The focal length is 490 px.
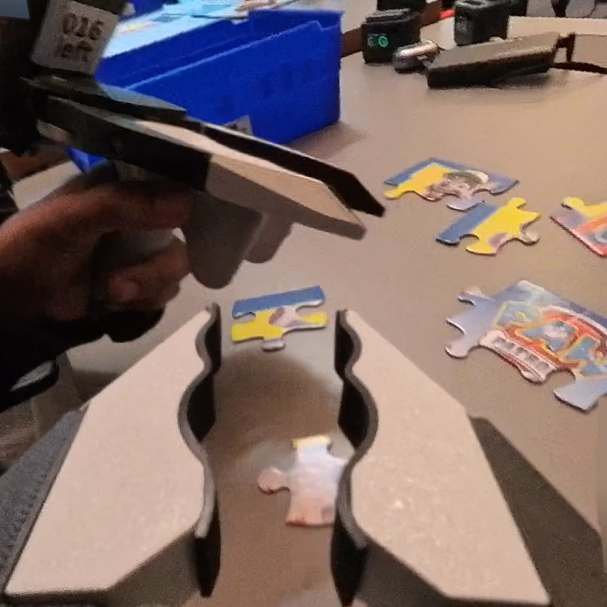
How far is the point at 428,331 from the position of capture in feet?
0.927

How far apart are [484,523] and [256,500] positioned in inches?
6.26

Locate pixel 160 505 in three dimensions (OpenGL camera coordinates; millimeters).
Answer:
(-22, -31, -71)

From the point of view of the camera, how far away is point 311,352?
283 millimetres

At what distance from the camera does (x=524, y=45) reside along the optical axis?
22.66 inches

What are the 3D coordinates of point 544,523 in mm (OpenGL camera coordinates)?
(35, -33, -71)

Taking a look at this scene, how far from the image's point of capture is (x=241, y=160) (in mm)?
193

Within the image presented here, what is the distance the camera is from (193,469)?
7.7cm

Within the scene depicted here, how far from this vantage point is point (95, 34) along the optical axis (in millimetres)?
239

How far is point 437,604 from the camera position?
2.36 inches

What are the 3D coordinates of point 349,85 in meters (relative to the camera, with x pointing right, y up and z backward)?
(0.060, 0.284, -0.694)

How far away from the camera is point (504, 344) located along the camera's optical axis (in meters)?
0.262

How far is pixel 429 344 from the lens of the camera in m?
0.273
